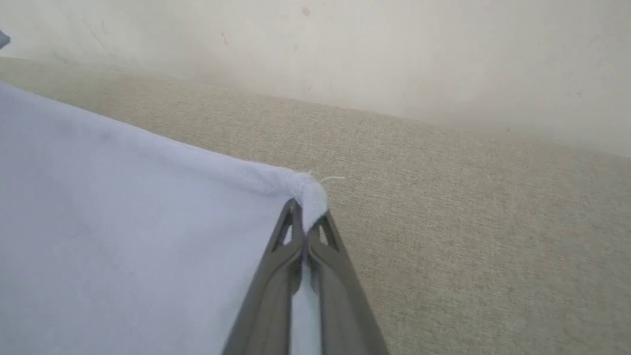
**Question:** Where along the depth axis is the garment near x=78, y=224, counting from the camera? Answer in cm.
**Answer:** 20.2 cm.

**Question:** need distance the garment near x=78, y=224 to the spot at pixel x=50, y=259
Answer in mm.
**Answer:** 27 mm.

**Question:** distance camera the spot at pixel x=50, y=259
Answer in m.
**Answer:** 0.187 m.

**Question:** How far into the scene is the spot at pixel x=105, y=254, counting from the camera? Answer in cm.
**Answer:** 19.0 cm.

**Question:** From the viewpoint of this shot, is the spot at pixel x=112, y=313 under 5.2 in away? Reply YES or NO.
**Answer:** NO.

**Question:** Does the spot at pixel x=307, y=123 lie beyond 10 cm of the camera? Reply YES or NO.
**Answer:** YES.

